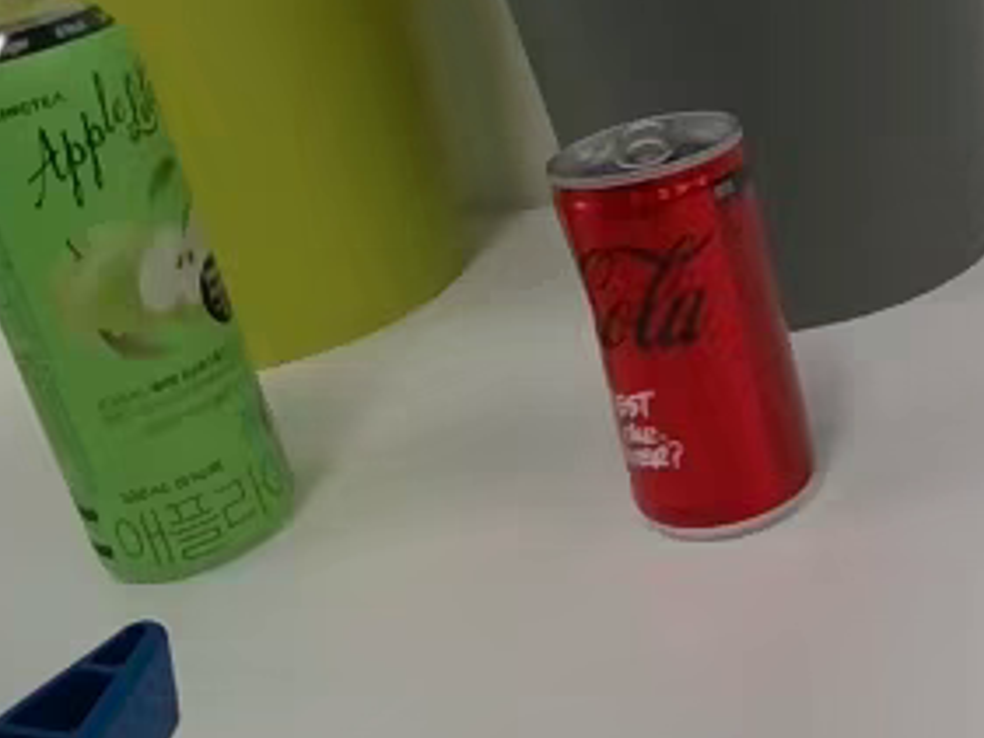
Q: How wide is the red can from the gripper's point of view?
[A] 3 centimetres [B] 8 centimetres [C] 1 centimetre [D] 5 centimetres
A: D
Q: What's the span of the red can along its longest direction?
[A] 18 centimetres [B] 11 centimetres
A: B
Q: Report the depth value at the red can.
[A] 135 centimetres [B] 34 centimetres [C] 68 centimetres
A: B
